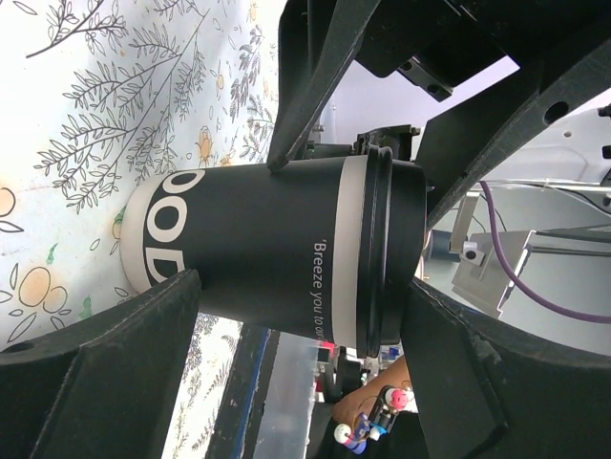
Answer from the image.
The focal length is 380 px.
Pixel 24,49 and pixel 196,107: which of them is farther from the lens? pixel 196,107
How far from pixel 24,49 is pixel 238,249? 9.0 cm
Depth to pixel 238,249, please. 13.7 cm
